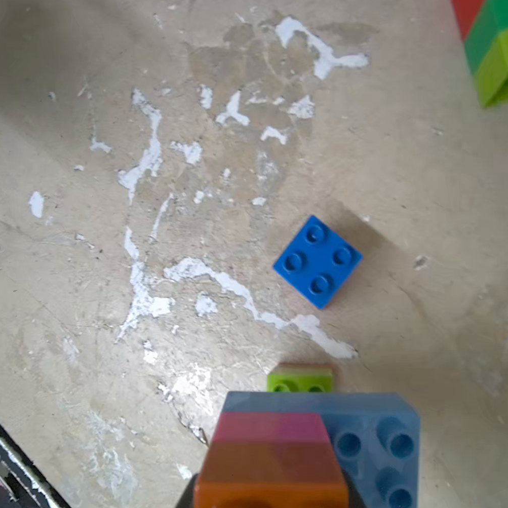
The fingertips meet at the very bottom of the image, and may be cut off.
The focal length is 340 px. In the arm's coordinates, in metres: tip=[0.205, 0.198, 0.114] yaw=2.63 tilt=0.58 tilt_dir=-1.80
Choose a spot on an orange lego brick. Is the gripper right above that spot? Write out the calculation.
Orange lego brick: at (271, 489)
Going straight down, the gripper lands at: (266, 492)
Error right in the picture ≈ 0.006 m
Error up in the picture ≈ 0.012 m
Picture right, in the arm's axes = (cos(yaw), sin(yaw)) = (cos(2.63), sin(2.63)) = (-0.872, 0.490)
Picture up, in the arm's axes = (-sin(yaw), cos(yaw)) = (-0.490, -0.872)
Move = error right × picture right + error up × picture up = 0.006 × (-0.872, 0.490) + 0.012 × (-0.490, -0.872) = (-0.011, -0.008) m
New position = tip + move = (0.205, 0.198) + (-0.011, -0.008) = (0.194, 0.190) m
Distance to move = √((-0.011)² + (-0.008)²) = 0.014 m
Lined up (within 0.02 m)? 0.014 < 0.02, so yes
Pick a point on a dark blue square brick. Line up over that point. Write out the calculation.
Dark blue square brick: at (318, 259)
Going straight down, the gripper lands at: (266, 492)
Error right in the picture ≈ 0.013 m
Error up in the picture ≈ 0.074 m
Picture right, in the arm's axes = (cos(yaw), sin(yaw)) = (cos(2.63), sin(2.63)) = (-0.872, 0.490)
Picture up, in the arm's axes = (-sin(yaw), cos(yaw)) = (-0.490, -0.872)
Move = error right × picture right + error up × picture up = 0.013 × (-0.872, 0.490) + 0.074 × (-0.490, -0.872) = (-0.048, -0.058) m
New position = tip + move = (0.205, 0.198) + (-0.048, -0.058) = (0.157, 0.140) m
Distance to move = √((-0.048)² + (-0.058)²) = 0.075 m
Lined up before moving (within 0.02 m)? 0.075 ≥ 0.02, so no
